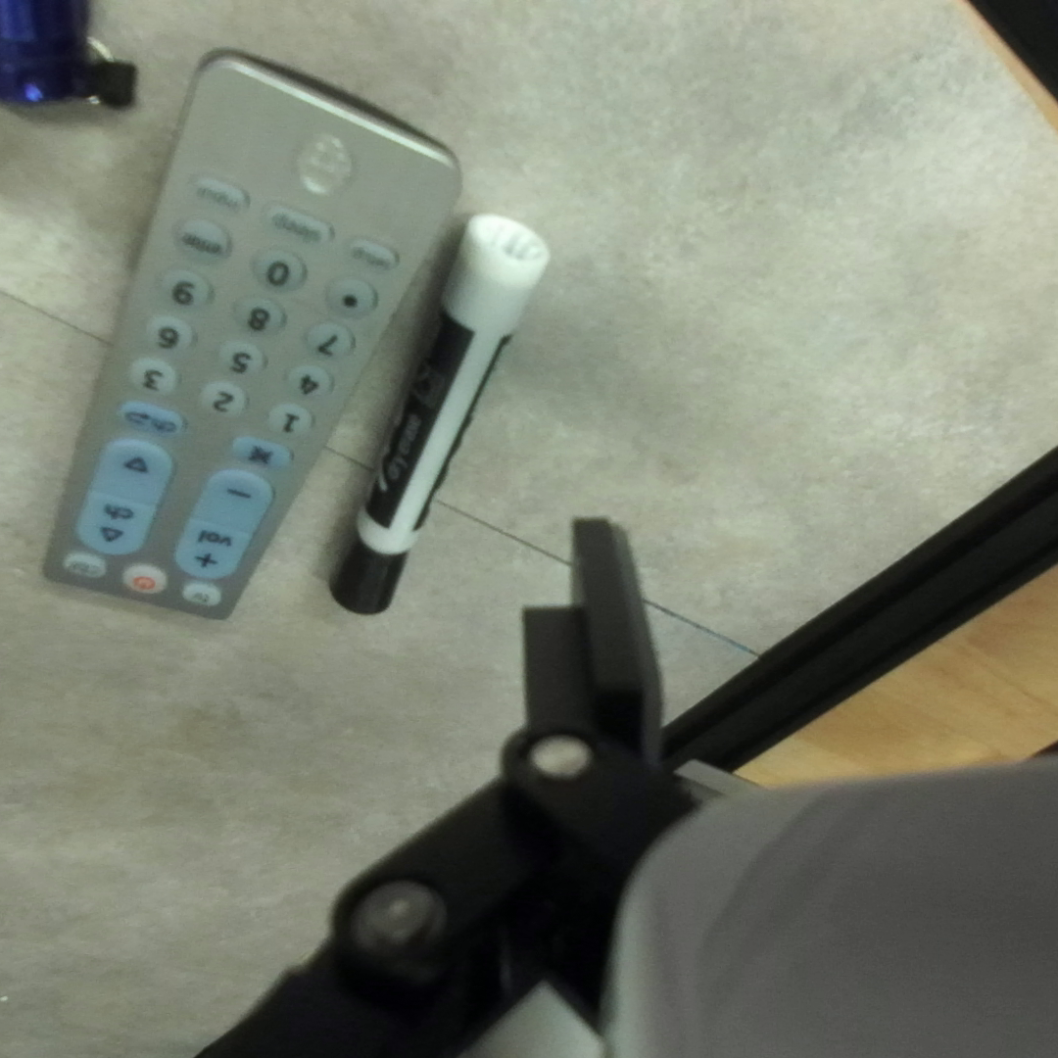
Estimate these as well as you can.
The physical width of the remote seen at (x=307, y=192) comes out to 0.047 meters.
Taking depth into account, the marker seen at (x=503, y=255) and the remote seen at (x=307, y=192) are 0.044 meters apart.
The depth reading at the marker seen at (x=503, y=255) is 0.216 meters.
